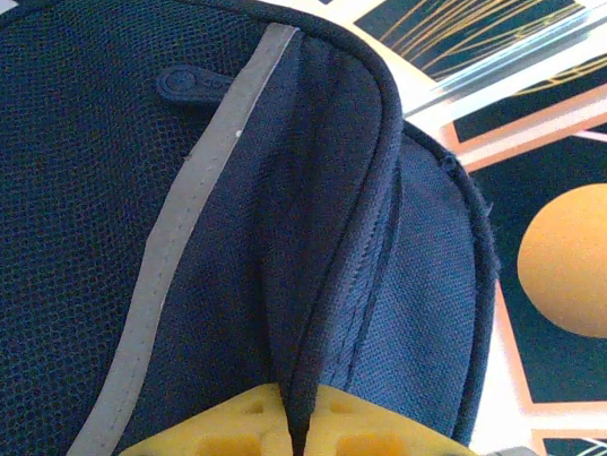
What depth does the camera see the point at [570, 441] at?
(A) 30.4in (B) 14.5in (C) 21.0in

(C) 21.0in

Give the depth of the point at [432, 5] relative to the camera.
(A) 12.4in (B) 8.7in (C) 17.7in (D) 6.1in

(C) 17.7in

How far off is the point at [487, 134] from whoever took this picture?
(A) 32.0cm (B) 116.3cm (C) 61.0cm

(C) 61.0cm

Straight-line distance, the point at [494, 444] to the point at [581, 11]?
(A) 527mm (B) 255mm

(A) 527mm

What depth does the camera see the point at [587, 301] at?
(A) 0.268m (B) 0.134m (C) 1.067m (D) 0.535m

(D) 0.535m

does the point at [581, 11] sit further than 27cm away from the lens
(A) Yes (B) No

(A) Yes

